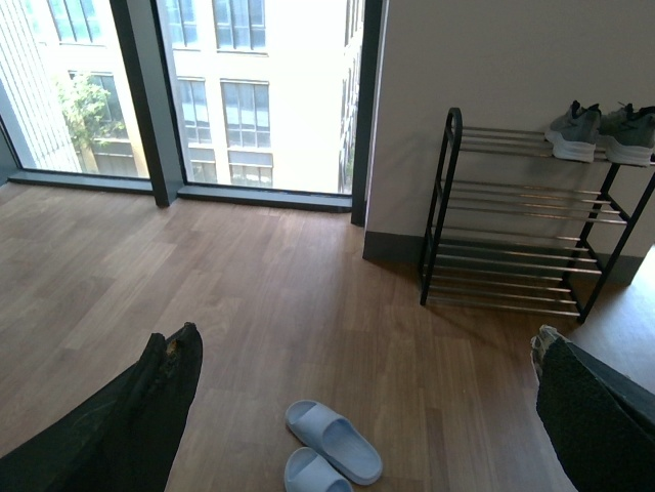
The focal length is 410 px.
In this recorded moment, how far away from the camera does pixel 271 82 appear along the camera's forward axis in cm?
163.9

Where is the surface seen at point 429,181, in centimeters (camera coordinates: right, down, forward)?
(28.6, -19.5, 114.5)

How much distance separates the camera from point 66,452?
60 mm

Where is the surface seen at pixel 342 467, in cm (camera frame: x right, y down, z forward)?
(2.7, 38.7, 72.8)

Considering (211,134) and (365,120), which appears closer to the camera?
(365,120)

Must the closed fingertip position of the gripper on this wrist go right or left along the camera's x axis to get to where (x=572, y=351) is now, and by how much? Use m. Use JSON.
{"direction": "right", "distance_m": 0.045}

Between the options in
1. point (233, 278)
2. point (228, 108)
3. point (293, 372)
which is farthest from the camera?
point (228, 108)

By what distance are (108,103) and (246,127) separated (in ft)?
2.047

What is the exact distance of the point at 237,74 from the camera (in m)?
1.642

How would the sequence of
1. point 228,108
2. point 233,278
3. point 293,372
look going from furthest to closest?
1. point 228,108
2. point 233,278
3. point 293,372

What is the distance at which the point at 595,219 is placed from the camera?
3.643 ft

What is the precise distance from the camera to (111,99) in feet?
5.809

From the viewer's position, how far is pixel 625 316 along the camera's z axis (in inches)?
42.50

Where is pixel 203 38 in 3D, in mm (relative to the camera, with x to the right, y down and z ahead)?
(-489, -836, 1593)

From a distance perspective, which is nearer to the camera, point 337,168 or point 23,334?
point 23,334

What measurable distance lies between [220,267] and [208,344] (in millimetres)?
348

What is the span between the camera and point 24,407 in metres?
0.843

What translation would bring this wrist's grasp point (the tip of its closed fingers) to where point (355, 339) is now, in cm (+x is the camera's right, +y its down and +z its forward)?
(6.1, 19.6, 90.7)

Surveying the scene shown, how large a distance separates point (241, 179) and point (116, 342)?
103.9 centimetres

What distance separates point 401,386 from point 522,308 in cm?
43.6

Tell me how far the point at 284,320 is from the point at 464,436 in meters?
0.504

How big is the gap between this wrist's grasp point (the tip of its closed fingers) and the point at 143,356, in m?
0.050

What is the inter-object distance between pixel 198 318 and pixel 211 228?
521mm

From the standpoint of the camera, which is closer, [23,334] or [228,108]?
[23,334]

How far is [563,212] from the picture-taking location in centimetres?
114.9

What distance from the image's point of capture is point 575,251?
3.965 ft

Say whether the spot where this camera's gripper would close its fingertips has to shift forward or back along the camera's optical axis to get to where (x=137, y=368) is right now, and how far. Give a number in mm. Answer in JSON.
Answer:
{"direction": "back", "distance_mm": 22}
